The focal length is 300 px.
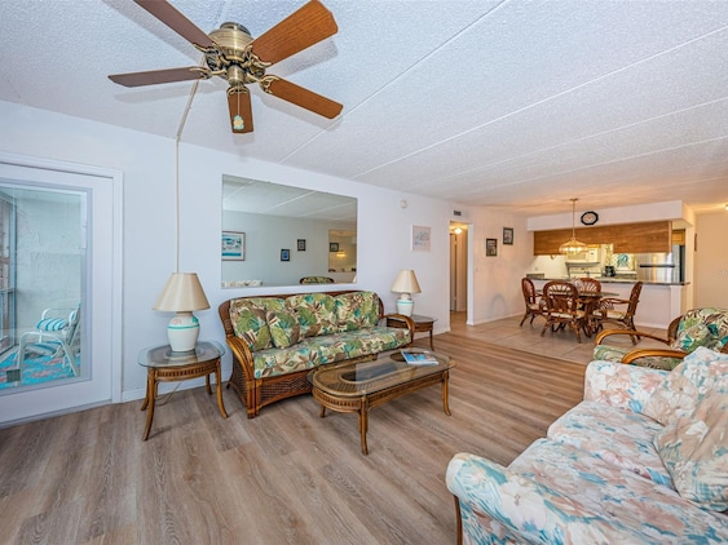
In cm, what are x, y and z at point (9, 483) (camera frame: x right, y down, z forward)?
(-197, 117, 159)

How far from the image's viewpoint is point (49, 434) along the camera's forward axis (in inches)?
80.7

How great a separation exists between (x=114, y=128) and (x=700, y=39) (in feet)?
12.9

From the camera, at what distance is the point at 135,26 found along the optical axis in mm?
1441

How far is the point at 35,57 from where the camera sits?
64.4 inches

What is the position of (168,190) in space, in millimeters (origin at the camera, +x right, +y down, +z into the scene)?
(-1850, -774, 2770)

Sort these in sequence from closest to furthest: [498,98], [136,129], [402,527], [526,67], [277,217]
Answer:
[402,527], [526,67], [498,98], [136,129], [277,217]

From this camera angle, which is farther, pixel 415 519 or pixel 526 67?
pixel 526 67

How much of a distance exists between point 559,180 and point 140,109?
466 centimetres

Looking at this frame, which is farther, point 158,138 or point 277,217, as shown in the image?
point 277,217

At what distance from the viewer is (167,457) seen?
1860 millimetres

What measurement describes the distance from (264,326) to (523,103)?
2.73 m

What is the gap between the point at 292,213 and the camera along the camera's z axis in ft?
12.2

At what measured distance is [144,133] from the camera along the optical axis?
264 centimetres

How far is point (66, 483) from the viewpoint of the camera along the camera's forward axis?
5.29ft

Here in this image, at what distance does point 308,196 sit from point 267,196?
54cm

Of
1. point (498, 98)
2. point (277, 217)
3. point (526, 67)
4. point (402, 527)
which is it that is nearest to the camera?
point (402, 527)

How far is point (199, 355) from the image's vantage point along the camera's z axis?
2.33 metres

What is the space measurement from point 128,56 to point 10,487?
247cm

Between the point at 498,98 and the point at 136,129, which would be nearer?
the point at 498,98

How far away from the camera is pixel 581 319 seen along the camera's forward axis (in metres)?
5.10

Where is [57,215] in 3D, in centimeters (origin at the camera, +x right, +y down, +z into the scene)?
(-250, -47, 235)

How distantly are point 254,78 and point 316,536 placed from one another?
216 cm
